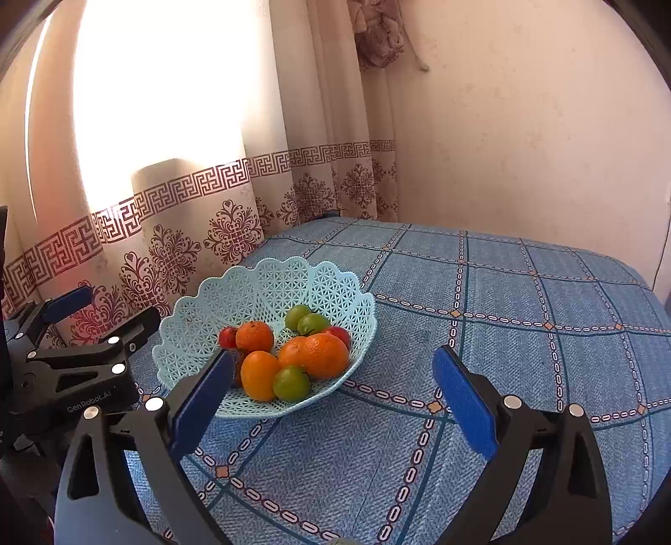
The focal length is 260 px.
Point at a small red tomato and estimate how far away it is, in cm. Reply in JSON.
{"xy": [227, 336], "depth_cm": 25.0}
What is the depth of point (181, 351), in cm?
22.0
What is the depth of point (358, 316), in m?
0.246
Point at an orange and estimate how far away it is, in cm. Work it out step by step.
Pixel: (325, 352)
Endpoints: (302, 355), (348, 355)
Span in the image = 348 - 302 = 46 px
Actual span ≈ 3.4 cm
Distance = focal length * actual span / span in the image = 260 * 3.4 / 46 = 19.2 cm
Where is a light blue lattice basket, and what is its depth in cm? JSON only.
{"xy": [262, 292], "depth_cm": 31.3}
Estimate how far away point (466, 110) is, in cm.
77.9
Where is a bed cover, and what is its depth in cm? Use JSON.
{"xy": [397, 476], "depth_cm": 13.8}
